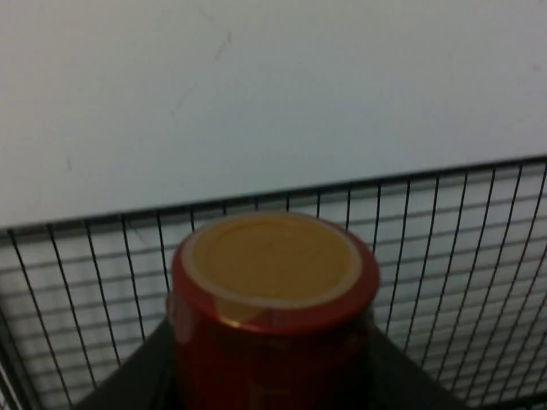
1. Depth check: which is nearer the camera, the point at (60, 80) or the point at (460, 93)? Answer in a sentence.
It looks like the point at (60, 80) is nearer.
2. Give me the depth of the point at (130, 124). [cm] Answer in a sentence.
It's about 19.4 centimetres away.
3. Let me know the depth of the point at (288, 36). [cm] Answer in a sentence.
Its depth is about 19.0 centimetres.
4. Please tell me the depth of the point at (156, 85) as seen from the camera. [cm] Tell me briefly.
Roughly 18.8 centimetres from the viewpoint.
